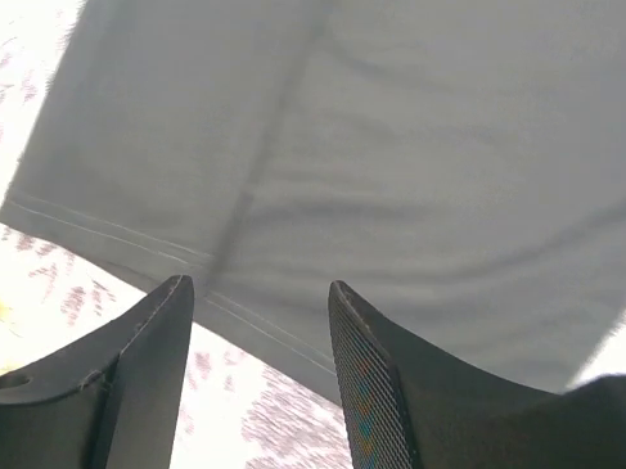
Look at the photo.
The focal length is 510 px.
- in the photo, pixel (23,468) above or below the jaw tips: below
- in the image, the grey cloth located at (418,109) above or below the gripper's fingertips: above
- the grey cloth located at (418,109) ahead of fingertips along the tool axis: 12.6 cm
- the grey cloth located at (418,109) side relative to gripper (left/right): right
